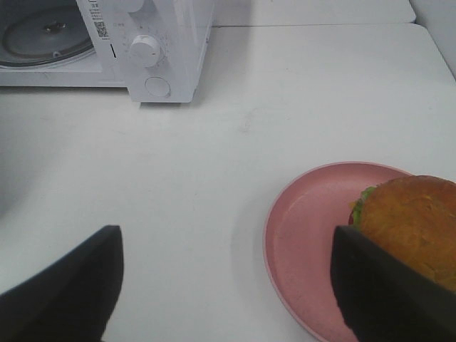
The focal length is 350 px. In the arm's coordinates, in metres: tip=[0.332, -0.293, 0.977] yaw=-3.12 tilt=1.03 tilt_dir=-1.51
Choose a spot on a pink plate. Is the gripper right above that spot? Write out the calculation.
Pink plate: pixel (306, 221)
Going straight down, the gripper lands: below the image
Error right in the image ≈ 0.075 m
Error up in the image ≈ 0.131 m
Image right, in the arm's axes = (cos(yaw), sin(yaw)) = (cos(-3.12), sin(-3.12)) = (-1.000, -0.022)
Image up, in the arm's axes = (-sin(yaw), cos(yaw)) = (0.022, -1.000)
Move = error right × image right + error up × image up = 0.075 × (-1.000, -0.022) + 0.131 × (0.022, -1.000) = (-0.072, -0.133) m
New position = tip + move = (0.332, -0.293) + (-0.072, -0.133) = (0.260, -0.426) m
Distance to move = √((-0.072)² + (-0.133)²) = 0.151 m
Lined up (within 0.02 m)? 0.151 ≥ 0.02, so no
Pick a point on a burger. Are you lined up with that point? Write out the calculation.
Burger: pixel (410, 228)
Going straight down, the gripper lands: below the image
Error right in the image ≈ 0.134 m
Error up in the image ≈ 0.075 m
Image right, in the arm's axes = (cos(yaw), sin(yaw)) = (cos(-3.12), sin(-3.12)) = (-1.000, -0.022)
Image up, in the arm's axes = (-sin(yaw), cos(yaw)) = (0.022, -1.000)
Move = error right × image right + error up × image up = 0.134 × (-1.000, -0.022) + 0.075 × (0.022, -1.000) = (-0.132, -0.078) m
New position = tip + move = (0.332, -0.293) + (-0.132, -0.078) = (0.200, -0.371) m
Distance to move = √((-0.132)² + (-0.078)²) = 0.153 m
Lined up (within 0.02 m)? 0.153 ≥ 0.02, so no
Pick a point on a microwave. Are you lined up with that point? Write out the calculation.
Microwave: pixel (172, 43)
Going straight down, the gripper lands: below the image
Error right in the image ≈ -0.075 m
Error up in the image ≈ 0.348 m
Image right, in the arm's axes = (cos(yaw), sin(yaw)) = (cos(-3.12), sin(-3.12)) = (-1.000, -0.022)
Image up, in the arm's axes = (-sin(yaw), cos(yaw)) = (0.022, -1.000)
Move = error right × image right + error up × image up = -0.075 × (-1.000, -0.022) + 0.348 × (0.022, -1.000) = (0.083, -0.346) m
New position = tip + move = (0.332, -0.293) + (0.083, -0.346) = (0.415, -0.639) m
Distance to move = √(0.083² + (-0.346)²) = 0.356 m
Lined up (within 0.02 m)? 0.356 ≥ 0.02, so no
